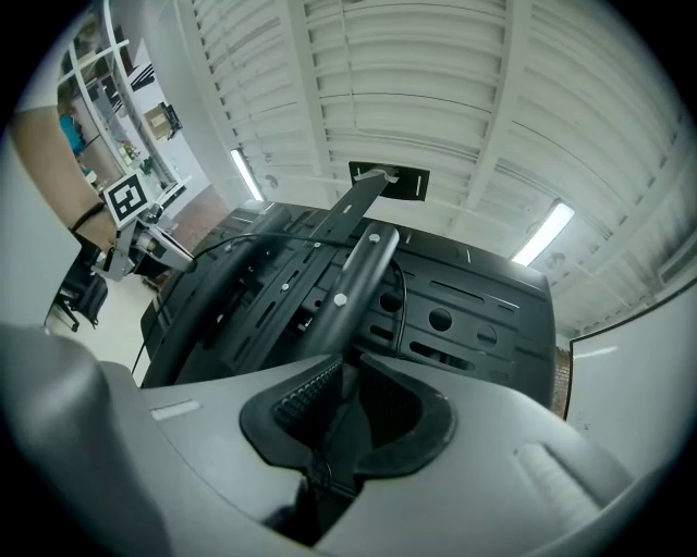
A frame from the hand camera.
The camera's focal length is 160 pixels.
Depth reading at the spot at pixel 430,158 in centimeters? 114.9
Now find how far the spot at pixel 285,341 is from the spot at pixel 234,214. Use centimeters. 65.6
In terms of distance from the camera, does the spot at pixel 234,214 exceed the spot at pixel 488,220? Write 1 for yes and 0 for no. 0
